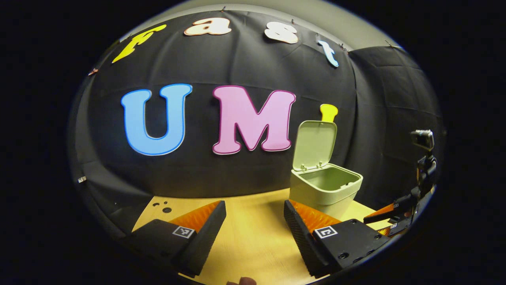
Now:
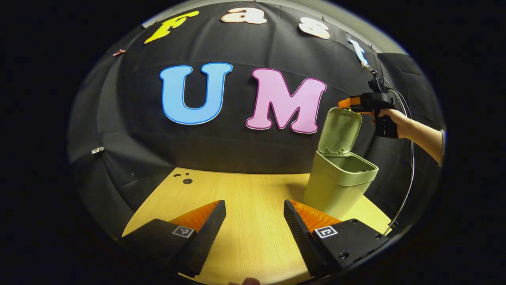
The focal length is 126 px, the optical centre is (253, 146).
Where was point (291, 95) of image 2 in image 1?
[257, 112]
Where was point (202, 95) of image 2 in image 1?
[163, 123]
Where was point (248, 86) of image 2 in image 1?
[210, 108]
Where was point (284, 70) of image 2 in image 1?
[248, 85]
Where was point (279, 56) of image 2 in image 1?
[242, 69]
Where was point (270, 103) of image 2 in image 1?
[236, 124]
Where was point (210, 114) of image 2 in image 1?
[174, 143]
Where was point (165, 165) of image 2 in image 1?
[142, 195]
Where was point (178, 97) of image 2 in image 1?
[140, 127]
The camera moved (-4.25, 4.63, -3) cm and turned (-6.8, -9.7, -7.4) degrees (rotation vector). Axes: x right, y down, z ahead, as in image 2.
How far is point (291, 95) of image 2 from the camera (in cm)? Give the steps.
In image 1: (257, 112)
Lens distortion: too large to triangulate
Estimated depth ~ 48.8 cm
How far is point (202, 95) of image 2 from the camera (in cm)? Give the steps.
In image 1: (163, 123)
Lens distortion: too large to triangulate
Estimated depth ~ 44.1 cm
